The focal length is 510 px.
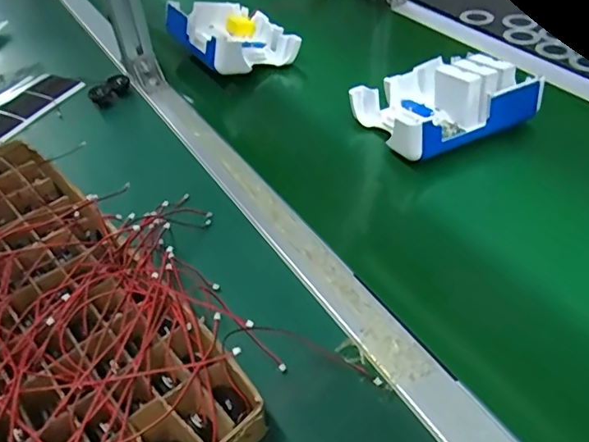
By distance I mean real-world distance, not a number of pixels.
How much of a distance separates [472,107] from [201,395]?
435 mm

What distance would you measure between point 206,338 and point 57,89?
0.533 metres

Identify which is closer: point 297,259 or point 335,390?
point 335,390

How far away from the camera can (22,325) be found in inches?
15.64

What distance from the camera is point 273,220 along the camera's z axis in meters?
0.527

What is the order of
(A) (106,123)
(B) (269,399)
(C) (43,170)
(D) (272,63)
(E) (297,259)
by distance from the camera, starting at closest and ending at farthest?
(B) (269,399) < (E) (297,259) < (C) (43,170) < (A) (106,123) < (D) (272,63)

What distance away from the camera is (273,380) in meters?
0.401

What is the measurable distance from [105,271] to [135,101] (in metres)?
0.376

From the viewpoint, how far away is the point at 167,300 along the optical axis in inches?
15.66

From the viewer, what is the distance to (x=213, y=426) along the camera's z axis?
1.092 feet

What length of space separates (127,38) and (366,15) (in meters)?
0.456

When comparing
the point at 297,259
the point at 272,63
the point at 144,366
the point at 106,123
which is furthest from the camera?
the point at 272,63

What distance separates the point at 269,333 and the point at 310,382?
5.0 centimetres

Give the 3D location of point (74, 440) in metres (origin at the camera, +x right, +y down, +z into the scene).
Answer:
(-0.143, 0.143, 0.331)

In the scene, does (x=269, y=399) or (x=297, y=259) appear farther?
(x=297, y=259)

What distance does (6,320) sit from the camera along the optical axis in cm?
40.3

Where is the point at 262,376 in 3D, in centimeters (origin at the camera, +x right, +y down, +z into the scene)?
(-2.5, 12.2, 40.1)

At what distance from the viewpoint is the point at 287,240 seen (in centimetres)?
50.6

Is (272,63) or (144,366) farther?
(272,63)

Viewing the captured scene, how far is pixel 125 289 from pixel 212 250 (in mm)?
123

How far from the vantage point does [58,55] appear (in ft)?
2.907

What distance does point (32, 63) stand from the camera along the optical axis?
32.61 inches

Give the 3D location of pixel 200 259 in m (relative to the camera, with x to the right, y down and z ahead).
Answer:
(-0.091, 0.037, 0.495)
